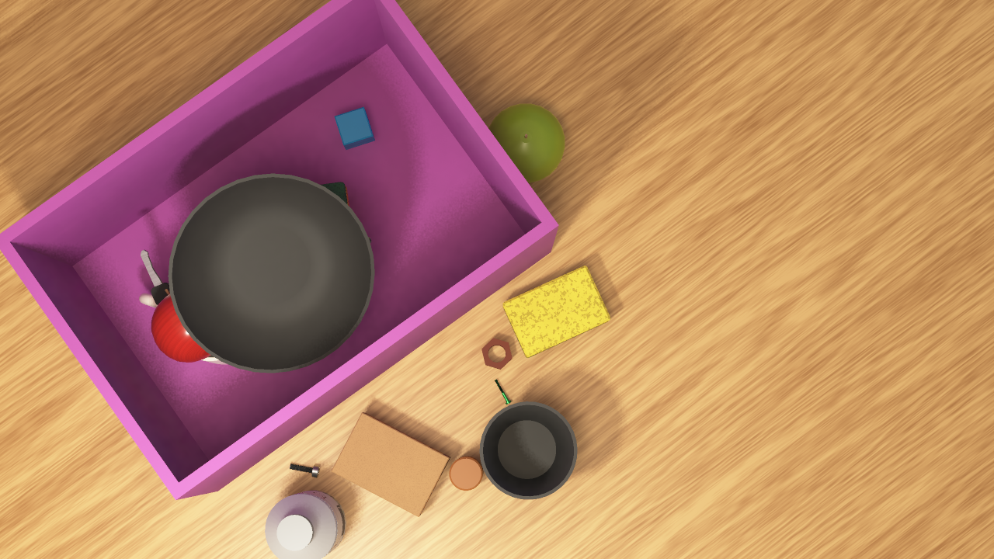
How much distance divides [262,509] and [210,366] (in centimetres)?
14.1

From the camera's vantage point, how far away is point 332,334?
5.108 ft

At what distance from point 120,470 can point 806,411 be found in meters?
0.64

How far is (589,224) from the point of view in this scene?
5.544 feet

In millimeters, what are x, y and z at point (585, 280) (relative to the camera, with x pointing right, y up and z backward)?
(82, -1, -1657)

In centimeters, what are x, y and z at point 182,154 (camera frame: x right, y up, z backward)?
(-27.5, 10.9, -157.5)

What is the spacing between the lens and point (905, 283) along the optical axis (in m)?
1.69

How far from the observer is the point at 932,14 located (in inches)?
67.18

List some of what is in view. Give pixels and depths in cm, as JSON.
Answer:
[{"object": "nut", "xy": [494, 343], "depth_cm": 166.7}, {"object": "block", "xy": [354, 128], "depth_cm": 166.6}]

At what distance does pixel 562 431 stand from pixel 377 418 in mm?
178

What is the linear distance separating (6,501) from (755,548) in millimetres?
692

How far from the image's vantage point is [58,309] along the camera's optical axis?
1.47 m

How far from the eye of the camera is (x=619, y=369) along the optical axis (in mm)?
1678

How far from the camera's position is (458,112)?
4.934ft

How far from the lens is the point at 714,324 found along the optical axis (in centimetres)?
168.2
